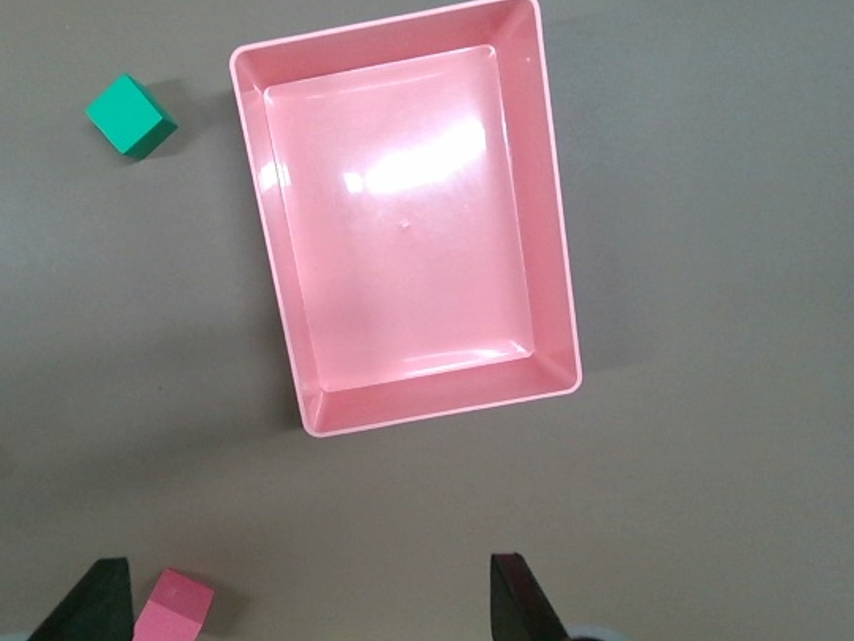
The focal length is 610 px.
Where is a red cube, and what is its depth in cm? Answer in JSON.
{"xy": [170, 618], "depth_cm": 60.8}
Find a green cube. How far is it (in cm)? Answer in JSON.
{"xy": [128, 116], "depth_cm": 52.6}
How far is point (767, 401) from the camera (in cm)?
62.6
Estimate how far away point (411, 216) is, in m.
0.588
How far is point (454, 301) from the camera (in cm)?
60.5
